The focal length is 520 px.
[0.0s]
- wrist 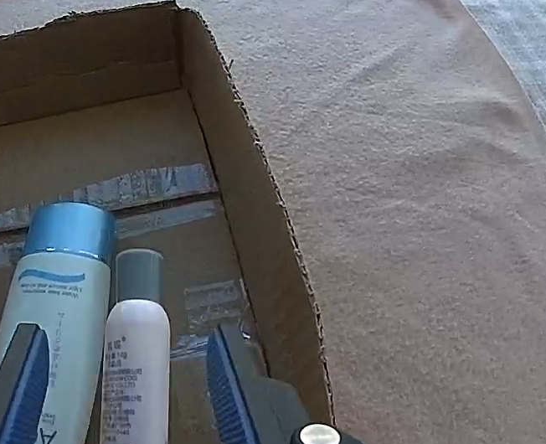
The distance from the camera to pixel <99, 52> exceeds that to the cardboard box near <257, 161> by 0.055 m.
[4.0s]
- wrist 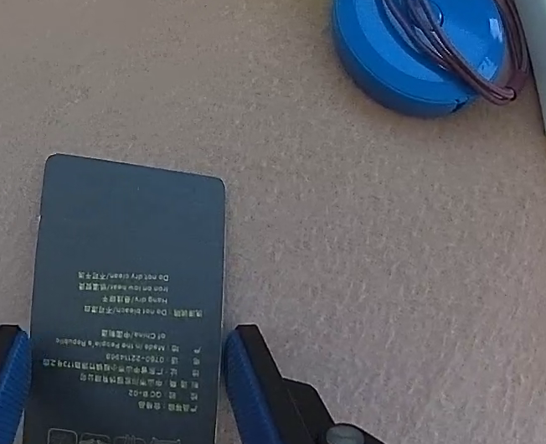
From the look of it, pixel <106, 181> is 0.133 m from the camera.
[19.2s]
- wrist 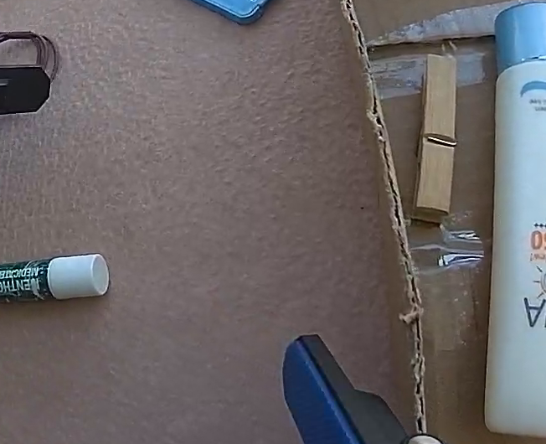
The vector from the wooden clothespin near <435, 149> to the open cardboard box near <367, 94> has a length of 0.053 m.
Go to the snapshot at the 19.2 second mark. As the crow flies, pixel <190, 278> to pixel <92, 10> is 0.148 m.
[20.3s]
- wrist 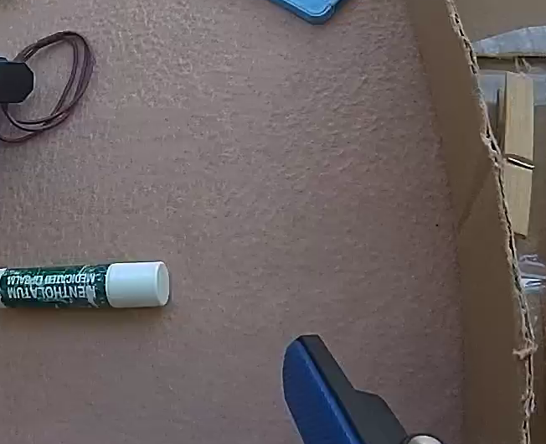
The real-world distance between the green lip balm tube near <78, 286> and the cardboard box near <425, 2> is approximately 0.155 m.
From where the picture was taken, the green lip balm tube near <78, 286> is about 0.169 m away.
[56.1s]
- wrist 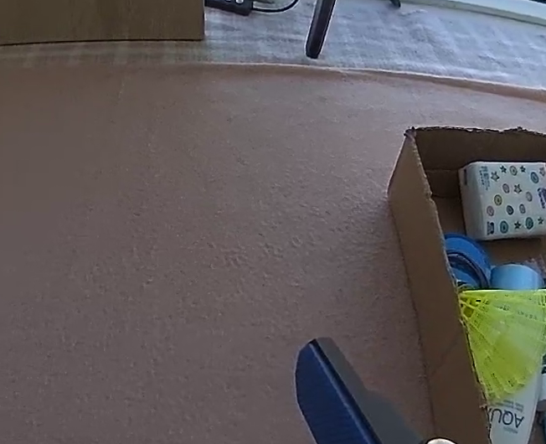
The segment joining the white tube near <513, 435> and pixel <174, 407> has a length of 0.194 m.
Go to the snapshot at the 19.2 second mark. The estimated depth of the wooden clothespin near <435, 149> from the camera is 0.169 m.
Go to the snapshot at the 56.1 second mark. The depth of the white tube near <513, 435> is 0.249 m.
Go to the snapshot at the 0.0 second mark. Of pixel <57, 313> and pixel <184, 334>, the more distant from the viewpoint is pixel <184, 334>.
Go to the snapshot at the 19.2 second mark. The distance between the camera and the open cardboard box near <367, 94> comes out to 0.127 m.
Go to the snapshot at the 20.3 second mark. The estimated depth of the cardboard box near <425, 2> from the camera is 0.159 m.
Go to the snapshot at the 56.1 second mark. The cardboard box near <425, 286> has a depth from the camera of 0.313 m.
